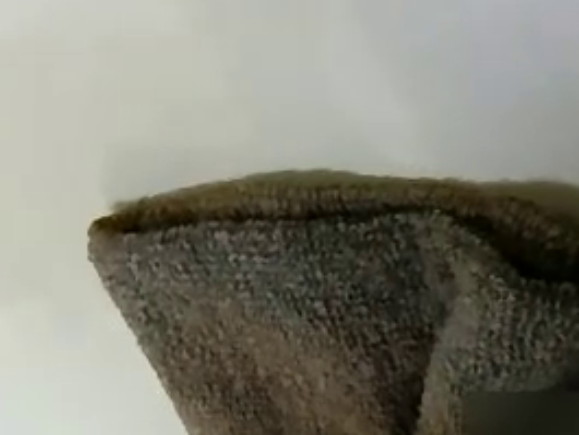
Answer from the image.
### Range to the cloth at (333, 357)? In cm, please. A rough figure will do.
14 cm

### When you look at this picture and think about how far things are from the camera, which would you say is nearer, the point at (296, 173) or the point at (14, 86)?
the point at (296, 173)

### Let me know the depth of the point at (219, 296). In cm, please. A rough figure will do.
15 cm

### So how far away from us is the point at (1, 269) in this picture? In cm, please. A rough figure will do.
21 cm

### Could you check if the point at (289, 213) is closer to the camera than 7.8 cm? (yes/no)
no

